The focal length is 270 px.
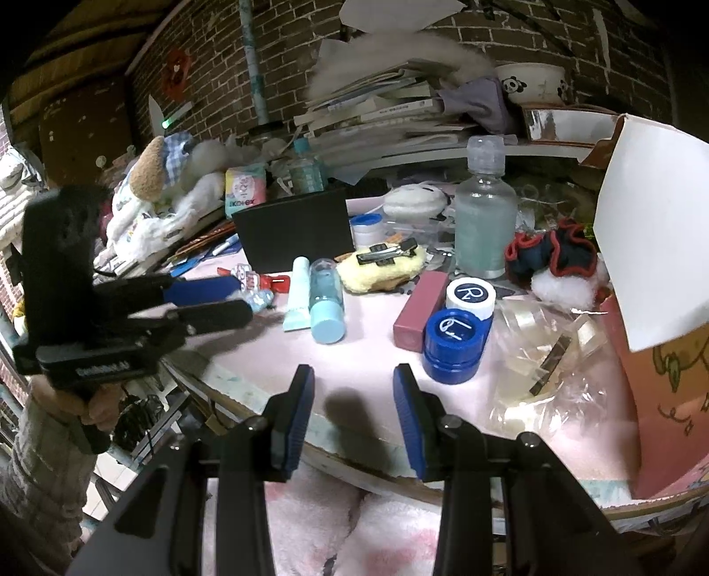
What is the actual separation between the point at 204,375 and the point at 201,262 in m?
0.209

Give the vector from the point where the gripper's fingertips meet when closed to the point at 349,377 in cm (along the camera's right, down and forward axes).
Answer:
(-0.4, 0.6, 1.5)

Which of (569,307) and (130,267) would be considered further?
(130,267)

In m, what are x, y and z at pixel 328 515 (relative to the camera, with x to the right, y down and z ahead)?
(-0.029, 0.238, 0.229)

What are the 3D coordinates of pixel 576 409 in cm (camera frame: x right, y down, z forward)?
(10.3, 5.1, 8.7)

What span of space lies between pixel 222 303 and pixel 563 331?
19.6cm

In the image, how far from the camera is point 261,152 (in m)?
0.533

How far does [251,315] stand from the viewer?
0.160 m

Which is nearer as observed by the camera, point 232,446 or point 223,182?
point 232,446

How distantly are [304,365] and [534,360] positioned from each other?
11.2 cm

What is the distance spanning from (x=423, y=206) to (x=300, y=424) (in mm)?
193

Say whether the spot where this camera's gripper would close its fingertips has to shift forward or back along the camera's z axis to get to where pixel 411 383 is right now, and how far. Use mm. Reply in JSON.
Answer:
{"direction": "back", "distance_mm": 28}

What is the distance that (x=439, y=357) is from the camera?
0.123 m

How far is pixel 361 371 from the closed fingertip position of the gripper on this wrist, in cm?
1.7

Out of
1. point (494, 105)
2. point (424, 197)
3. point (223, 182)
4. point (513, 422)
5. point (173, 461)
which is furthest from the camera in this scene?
point (223, 182)

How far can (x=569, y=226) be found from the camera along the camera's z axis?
0.147 m

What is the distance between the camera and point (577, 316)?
0.119m

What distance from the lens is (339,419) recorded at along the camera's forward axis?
125 mm

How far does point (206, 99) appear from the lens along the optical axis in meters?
0.732

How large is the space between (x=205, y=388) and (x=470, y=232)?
216mm

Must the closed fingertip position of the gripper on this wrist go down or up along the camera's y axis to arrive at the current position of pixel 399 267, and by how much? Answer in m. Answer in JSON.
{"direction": "up", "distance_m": 0.061}

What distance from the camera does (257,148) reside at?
0.550 m

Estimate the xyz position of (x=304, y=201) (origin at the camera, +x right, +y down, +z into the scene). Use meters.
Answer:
(-0.042, -0.081, 0.209)

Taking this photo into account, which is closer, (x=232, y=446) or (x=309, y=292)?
(x=232, y=446)

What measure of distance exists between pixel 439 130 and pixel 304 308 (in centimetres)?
28.1

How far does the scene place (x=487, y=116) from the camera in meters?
0.281

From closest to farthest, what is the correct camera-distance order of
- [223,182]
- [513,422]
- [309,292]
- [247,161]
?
[513,422] → [309,292] → [223,182] → [247,161]
